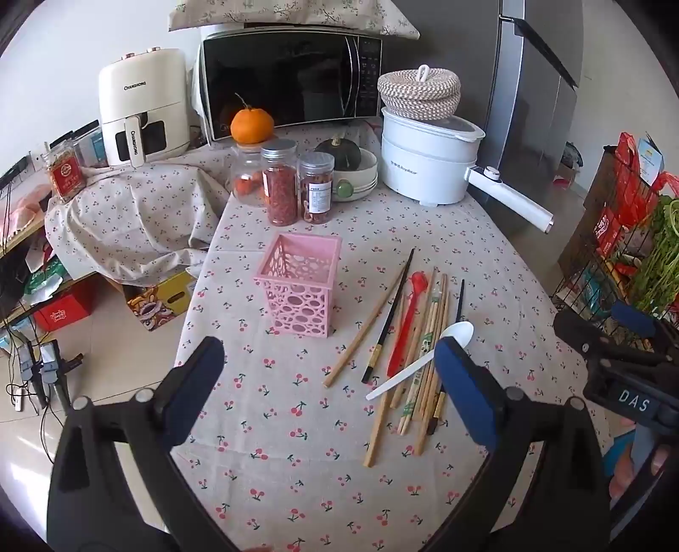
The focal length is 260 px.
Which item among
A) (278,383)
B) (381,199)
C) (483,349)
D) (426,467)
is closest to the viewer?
(426,467)

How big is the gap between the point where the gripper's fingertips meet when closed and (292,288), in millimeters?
128

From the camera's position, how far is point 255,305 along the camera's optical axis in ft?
1.12

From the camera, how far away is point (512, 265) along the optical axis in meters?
0.41

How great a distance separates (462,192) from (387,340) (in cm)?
39.8

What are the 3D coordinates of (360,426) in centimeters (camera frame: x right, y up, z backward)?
(3.4, -16.3, -23.0)

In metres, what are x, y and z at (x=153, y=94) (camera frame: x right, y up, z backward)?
(-0.384, 0.380, -0.382)

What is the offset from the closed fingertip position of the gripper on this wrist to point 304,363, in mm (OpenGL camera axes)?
(-27, -76, -155)

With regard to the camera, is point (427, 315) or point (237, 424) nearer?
point (237, 424)

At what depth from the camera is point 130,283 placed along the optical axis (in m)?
0.55

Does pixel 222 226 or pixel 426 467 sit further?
pixel 222 226

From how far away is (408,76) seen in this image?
0.42 m

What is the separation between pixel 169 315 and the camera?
2.126ft

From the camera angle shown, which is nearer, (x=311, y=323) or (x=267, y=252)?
(x=267, y=252)

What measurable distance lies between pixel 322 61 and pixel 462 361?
652mm

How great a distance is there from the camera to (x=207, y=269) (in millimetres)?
381

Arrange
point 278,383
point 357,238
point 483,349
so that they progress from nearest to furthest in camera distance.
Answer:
point 278,383 < point 483,349 < point 357,238

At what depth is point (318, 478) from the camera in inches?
7.44

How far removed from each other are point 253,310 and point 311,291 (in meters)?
0.12

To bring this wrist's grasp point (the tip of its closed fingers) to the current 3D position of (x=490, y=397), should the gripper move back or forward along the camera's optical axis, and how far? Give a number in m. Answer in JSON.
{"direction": "back", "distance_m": 0.065}

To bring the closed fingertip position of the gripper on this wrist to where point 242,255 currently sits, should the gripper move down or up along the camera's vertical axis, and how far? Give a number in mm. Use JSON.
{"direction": "up", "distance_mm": 54}

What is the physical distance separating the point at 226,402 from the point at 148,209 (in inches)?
19.09

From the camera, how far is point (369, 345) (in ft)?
0.99

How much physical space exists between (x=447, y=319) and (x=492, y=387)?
11.07 inches

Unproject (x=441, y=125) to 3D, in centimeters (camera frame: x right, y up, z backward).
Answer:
(22.6, 28.1, -43.1)

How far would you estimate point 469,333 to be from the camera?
283 millimetres

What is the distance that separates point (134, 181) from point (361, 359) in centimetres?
59.3
